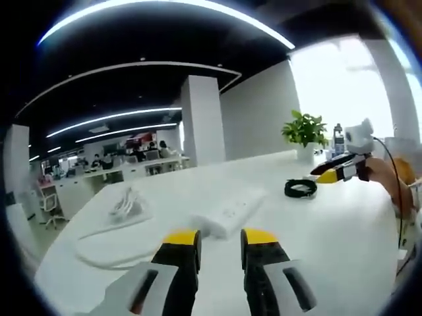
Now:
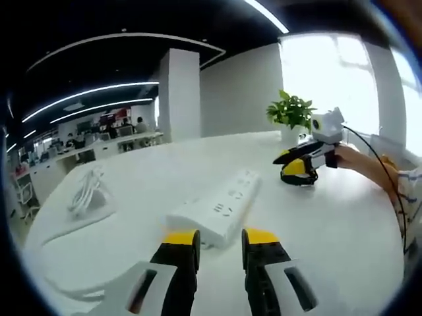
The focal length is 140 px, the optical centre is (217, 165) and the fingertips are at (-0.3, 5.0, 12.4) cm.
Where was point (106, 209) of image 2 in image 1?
[144, 215]
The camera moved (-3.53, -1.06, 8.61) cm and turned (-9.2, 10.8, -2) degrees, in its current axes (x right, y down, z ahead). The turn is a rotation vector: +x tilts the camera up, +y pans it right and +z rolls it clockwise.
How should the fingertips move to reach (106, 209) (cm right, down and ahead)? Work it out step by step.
Match in image 1: (144, 215)
Lens distortion: too large to triangulate
Depth by eye ~ 17.7 cm
Right of the camera ~ -19.3 cm
Down from the camera ~ 7.7 cm
Offset = (right, down, depth) - fingertips = (-19.3, 7.7, 17.7) - (-0.3, 5.0, 12.4) = (-19.0, 2.7, 5.3) cm
Between the fingers? no
